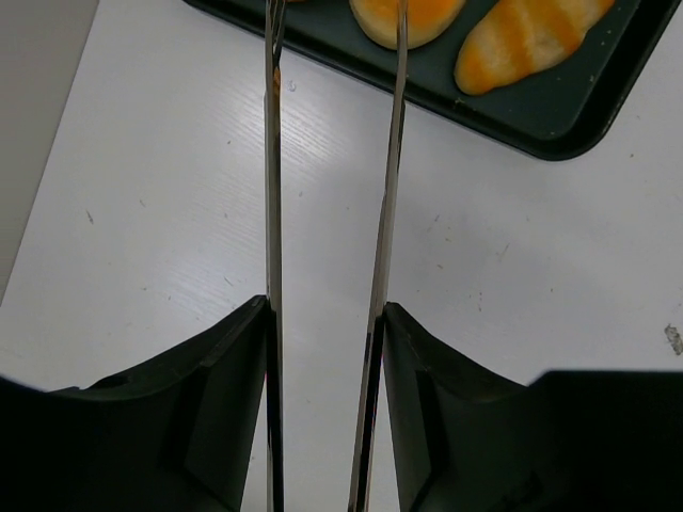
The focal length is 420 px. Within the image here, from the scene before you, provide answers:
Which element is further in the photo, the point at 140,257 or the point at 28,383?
the point at 28,383

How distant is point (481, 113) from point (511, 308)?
0.537ft

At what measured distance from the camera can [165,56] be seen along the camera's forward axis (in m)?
0.315

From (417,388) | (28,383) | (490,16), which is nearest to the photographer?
(417,388)

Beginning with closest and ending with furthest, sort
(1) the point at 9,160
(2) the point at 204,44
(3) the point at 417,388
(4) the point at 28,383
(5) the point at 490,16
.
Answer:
(3) the point at 417,388 < (5) the point at 490,16 < (2) the point at 204,44 < (1) the point at 9,160 < (4) the point at 28,383

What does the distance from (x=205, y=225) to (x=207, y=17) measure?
0.157m

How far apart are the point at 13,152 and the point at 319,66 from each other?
255 mm

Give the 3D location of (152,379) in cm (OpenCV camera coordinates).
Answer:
(-3.5, 2.2, 7.7)

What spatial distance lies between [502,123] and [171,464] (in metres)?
0.320

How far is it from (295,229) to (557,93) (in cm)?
22.7

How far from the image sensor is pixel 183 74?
31.8cm

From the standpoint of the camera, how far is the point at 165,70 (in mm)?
318

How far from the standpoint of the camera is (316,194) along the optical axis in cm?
33.9

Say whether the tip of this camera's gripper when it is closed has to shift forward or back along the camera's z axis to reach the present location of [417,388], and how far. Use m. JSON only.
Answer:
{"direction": "back", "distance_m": 0.075}

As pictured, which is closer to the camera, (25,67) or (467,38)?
(467,38)

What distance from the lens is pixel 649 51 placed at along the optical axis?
282 mm

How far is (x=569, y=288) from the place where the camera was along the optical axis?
35.2cm

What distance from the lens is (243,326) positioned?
11.4cm

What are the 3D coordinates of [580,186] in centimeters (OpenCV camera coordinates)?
(18.9, -5.8, 32.9)

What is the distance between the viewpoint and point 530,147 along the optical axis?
0.305 meters

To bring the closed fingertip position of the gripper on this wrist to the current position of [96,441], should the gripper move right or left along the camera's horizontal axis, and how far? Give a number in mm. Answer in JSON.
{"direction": "left", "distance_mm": 24}

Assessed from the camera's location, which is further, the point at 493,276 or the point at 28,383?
the point at 28,383

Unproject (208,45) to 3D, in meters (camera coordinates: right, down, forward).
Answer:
(-0.100, -0.161, 0.312)

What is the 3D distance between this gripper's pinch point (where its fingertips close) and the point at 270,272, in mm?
214

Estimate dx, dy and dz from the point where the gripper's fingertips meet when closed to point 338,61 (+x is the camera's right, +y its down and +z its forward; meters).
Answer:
(0.004, -0.159, 0.150)

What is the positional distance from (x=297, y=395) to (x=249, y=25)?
30.7cm

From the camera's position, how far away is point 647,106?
0.312 m
